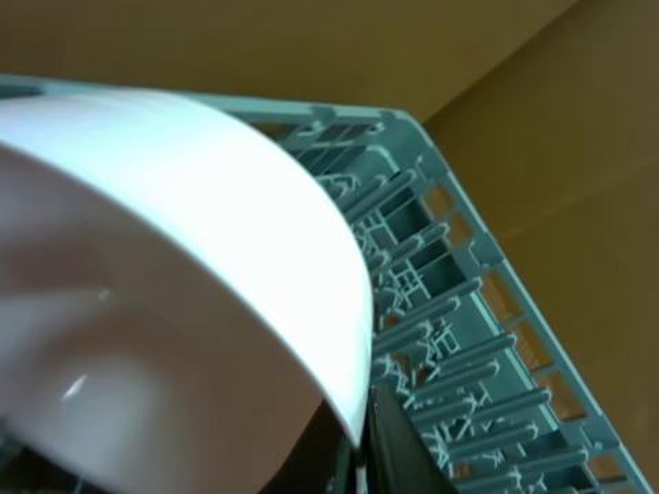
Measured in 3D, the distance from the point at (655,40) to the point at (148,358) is five hundred ninety-five millimetres.
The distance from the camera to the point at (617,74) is four hundred ninety-seven millimetres.
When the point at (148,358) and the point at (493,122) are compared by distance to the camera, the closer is the point at (148,358).
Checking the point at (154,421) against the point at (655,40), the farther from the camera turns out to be the point at (655,40).
